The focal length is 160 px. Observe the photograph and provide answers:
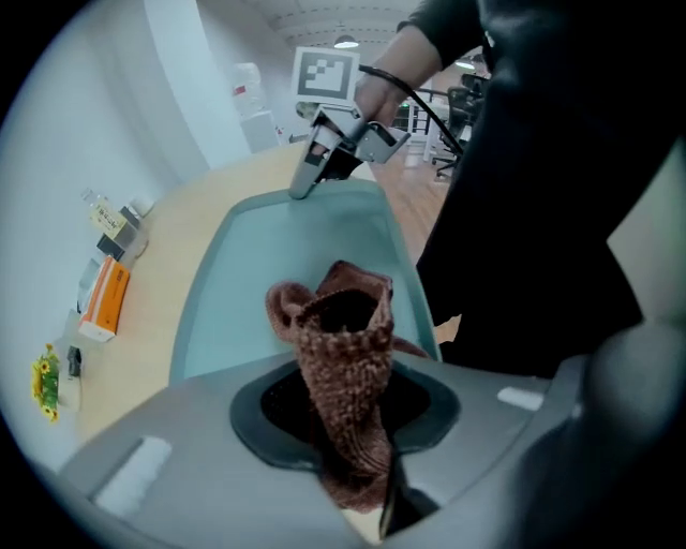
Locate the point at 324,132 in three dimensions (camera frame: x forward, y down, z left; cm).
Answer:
(15.5, -16.3, 2.3)

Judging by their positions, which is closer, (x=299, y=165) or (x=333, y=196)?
(x=299, y=165)

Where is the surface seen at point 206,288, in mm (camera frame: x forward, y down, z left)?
(163, 22, 168)

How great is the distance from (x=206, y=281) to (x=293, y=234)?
0.418 feet

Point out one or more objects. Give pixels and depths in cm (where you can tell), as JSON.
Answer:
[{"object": "cloth", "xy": [346, 365]}, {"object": "tray", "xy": [268, 269], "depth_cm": 16.9}]

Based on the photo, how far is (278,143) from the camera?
1224 millimetres

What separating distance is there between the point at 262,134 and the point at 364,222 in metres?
1.666

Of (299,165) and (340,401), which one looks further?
(299,165)

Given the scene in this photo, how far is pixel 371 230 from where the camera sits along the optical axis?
18.6 cm

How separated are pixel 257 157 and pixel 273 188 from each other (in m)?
0.267

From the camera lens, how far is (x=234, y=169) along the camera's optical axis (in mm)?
374

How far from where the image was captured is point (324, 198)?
0.227 meters

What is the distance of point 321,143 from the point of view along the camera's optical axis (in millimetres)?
163

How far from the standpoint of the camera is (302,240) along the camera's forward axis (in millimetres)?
187

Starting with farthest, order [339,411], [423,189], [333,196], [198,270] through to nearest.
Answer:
1. [423,189]
2. [333,196]
3. [198,270]
4. [339,411]

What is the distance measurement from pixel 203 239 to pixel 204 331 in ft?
0.549

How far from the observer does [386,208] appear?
0.193 meters

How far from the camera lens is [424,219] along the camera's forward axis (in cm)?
126.4
